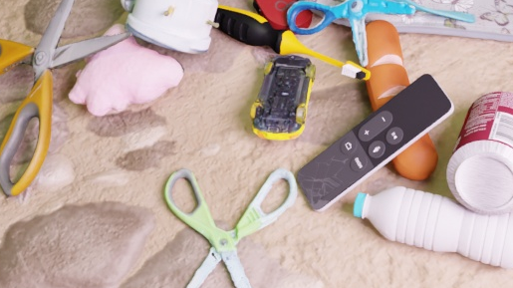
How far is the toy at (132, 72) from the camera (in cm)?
85.3
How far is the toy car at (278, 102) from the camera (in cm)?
83.0
